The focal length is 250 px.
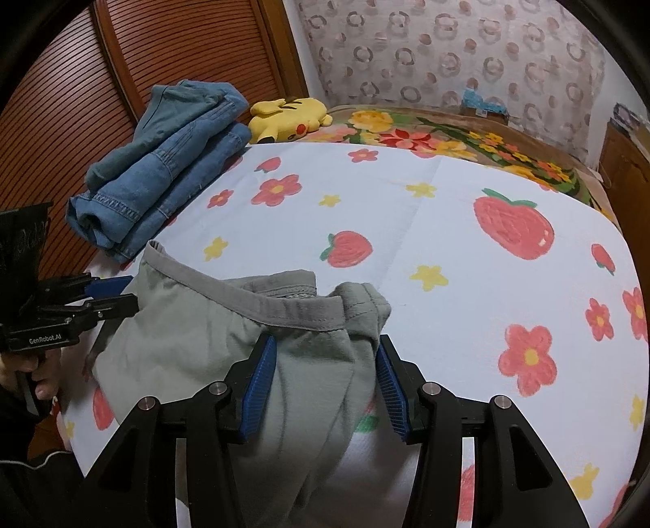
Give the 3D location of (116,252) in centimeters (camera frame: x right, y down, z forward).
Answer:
(-23.9, -3.7, 24.4)

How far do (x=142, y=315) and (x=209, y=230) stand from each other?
11.9cm

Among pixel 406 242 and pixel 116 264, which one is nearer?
pixel 406 242

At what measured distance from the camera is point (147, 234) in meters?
0.25

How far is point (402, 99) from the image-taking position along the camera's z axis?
1464 mm

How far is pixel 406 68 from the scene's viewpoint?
1.25 m

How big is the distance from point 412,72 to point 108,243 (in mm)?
1928

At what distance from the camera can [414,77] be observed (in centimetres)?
127.3

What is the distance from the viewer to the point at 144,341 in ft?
0.51

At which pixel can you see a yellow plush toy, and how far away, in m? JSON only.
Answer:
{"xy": [289, 118], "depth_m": 0.819}

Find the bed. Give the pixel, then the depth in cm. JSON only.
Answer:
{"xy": [284, 223], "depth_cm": 22.9}

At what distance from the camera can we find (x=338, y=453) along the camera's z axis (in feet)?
0.35

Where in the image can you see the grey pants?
(227, 345)

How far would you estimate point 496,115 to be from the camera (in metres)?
1.05

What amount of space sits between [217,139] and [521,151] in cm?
105.8

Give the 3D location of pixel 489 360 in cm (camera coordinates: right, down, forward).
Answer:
(9.7, 4.4, 12.1)

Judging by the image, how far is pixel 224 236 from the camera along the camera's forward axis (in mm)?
237

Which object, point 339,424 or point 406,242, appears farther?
point 406,242

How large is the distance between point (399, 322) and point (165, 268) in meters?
0.17

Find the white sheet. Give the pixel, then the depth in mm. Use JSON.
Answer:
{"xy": [447, 227], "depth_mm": 187}

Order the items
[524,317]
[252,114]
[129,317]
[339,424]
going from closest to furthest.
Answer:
[339,424]
[524,317]
[129,317]
[252,114]
